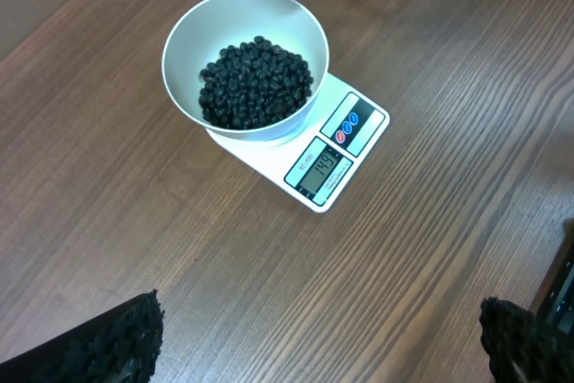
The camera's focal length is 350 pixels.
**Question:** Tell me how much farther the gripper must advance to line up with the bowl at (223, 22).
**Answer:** 36.1 centimetres forward.

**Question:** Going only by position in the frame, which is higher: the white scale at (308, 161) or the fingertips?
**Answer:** The white scale at (308, 161) is higher in the frame.

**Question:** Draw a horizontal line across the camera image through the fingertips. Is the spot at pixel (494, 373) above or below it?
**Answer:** The spot at pixel (494, 373) appears below the fingertips in the camera image.

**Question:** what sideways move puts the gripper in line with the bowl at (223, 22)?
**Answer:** Close to 12.1 centimetres left.

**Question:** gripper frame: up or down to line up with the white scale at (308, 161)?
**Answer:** Shift down.

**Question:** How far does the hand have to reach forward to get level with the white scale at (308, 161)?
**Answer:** Estimated 30.8 centimetres.

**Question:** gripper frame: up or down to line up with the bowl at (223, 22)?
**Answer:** Go up.

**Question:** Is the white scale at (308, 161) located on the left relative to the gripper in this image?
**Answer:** Yes.

